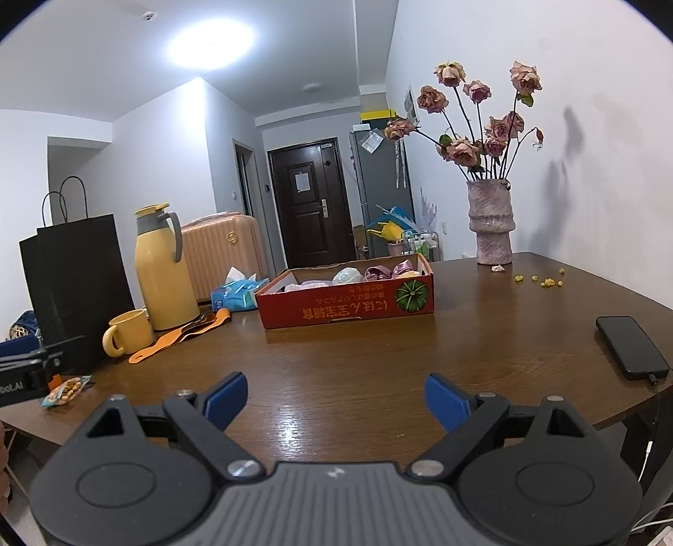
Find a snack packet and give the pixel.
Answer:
(65, 391)

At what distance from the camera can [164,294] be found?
0.67 meters

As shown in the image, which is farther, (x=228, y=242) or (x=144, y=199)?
(x=144, y=199)

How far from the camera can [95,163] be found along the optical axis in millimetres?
2689

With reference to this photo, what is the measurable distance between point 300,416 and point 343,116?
5104 mm

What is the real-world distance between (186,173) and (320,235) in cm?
261.3

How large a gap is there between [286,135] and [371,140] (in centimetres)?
219.1

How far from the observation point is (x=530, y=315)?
0.44 meters

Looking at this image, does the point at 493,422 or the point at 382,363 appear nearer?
the point at 493,422

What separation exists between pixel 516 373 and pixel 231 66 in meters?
3.52

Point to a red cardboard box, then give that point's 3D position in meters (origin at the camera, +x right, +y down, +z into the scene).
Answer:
[349, 309], at (0.021, 0.011, 0.549)

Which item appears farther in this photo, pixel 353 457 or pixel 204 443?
pixel 353 457

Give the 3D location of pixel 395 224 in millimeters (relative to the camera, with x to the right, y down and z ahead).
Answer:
(547, -746, 2875)

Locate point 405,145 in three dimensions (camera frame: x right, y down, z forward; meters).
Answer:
(0.700, -1.630, 2.891)

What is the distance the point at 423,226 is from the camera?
9.164 ft

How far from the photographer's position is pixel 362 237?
4.58m

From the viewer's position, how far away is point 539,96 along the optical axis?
59.5 cm

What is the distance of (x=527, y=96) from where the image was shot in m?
0.51

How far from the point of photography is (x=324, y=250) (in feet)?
16.62
